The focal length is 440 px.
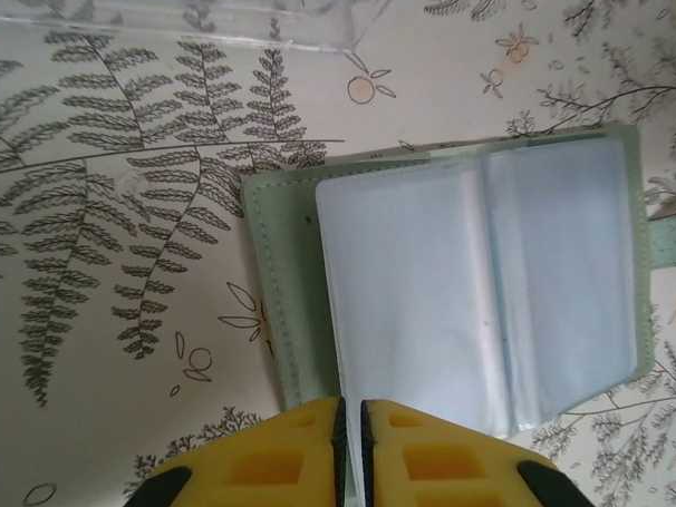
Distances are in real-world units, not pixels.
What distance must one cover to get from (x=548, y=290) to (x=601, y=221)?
0.113 feet

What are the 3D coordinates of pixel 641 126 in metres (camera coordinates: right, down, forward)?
(0.127, -0.053, 0.178)

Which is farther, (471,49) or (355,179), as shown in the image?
(471,49)

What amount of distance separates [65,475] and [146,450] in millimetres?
18

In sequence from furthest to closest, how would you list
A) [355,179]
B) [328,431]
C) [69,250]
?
[355,179], [69,250], [328,431]

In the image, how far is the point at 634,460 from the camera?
0.616 ft

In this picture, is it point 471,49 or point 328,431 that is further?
point 471,49

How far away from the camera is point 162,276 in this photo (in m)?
0.108

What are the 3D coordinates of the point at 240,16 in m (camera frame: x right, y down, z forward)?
(-0.025, -0.061, 0.112)

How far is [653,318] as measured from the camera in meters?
0.189

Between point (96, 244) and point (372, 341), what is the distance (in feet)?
0.247

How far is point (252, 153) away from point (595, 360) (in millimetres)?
146

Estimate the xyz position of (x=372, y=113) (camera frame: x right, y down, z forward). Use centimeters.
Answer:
(1.0, -4.2, 12.9)

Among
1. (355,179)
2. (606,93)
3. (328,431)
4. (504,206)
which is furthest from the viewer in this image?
(606,93)

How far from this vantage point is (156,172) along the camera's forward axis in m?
0.107

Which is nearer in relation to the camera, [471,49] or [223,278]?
[223,278]

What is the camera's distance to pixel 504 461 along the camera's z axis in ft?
0.205

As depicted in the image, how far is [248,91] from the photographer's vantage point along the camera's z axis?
0.114 meters

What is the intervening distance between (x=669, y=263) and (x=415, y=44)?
15.2cm

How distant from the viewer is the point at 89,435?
103mm

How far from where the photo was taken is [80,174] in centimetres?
10.0

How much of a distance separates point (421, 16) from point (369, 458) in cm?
12.7

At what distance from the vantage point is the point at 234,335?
0.116 metres
